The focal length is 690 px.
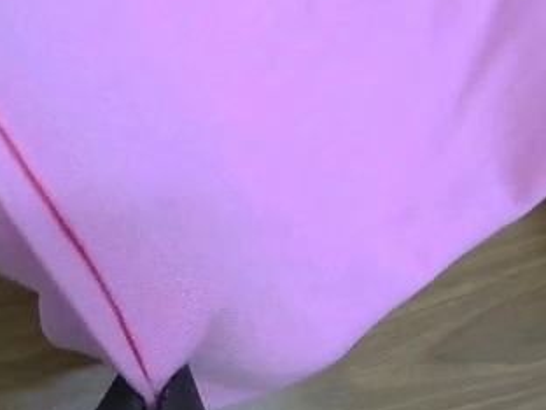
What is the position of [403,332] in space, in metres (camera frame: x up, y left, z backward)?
(-0.047, -0.048, -0.256)

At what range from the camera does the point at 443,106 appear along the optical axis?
253 mm

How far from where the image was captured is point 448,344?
26.8cm

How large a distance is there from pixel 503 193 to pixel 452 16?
0.212ft

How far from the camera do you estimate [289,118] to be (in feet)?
0.727

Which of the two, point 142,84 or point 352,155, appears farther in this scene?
point 352,155

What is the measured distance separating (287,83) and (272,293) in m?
0.071

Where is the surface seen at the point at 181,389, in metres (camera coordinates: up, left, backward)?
(-0.033, 0.016, -0.118)

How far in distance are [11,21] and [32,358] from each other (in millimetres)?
90

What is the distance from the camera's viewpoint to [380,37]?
245mm

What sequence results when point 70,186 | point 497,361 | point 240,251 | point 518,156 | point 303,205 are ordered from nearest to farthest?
point 70,186, point 240,251, point 303,205, point 518,156, point 497,361

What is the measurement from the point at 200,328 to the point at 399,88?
4.89 inches

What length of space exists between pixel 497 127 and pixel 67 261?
170 mm

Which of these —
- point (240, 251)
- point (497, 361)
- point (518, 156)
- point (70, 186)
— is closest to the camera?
point (70, 186)

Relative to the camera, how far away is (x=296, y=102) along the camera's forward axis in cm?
22.5

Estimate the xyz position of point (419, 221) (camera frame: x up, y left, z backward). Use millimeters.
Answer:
(-6, -48, -239)

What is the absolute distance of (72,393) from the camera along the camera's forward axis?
187 millimetres

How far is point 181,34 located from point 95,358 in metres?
0.098

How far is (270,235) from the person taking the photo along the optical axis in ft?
0.660

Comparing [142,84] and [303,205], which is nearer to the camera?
[142,84]

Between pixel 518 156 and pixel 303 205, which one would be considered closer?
pixel 303 205

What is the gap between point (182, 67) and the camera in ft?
0.670

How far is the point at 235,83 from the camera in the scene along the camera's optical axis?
213mm
